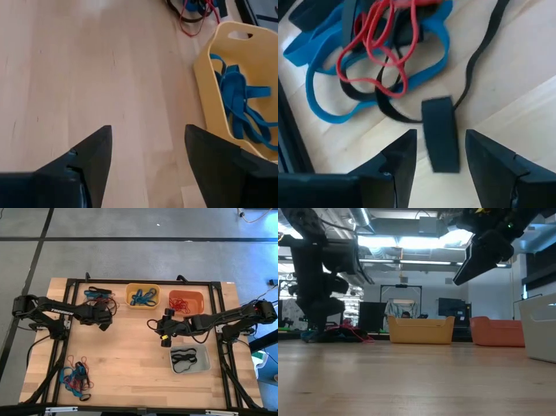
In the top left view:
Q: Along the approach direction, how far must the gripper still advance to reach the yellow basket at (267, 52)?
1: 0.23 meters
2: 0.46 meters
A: 1: 0.23 meters
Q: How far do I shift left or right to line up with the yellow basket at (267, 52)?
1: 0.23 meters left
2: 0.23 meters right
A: 2: 0.23 meters right
